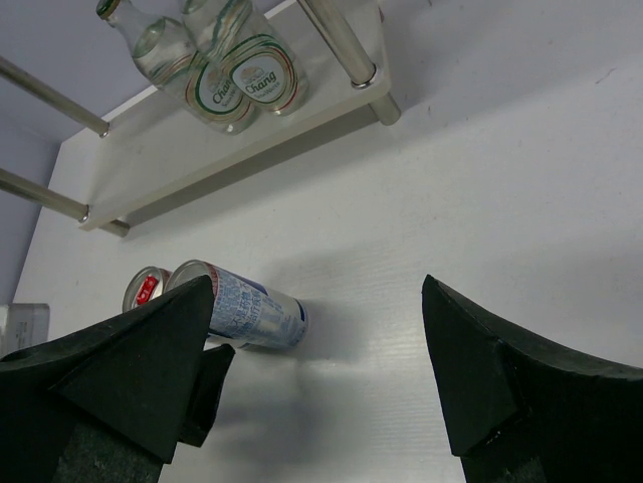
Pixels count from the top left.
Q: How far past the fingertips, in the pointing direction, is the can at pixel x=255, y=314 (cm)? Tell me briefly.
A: It's 7.8 cm.
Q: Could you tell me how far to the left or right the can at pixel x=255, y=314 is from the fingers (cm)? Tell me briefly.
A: 5.6 cm left, roughly.
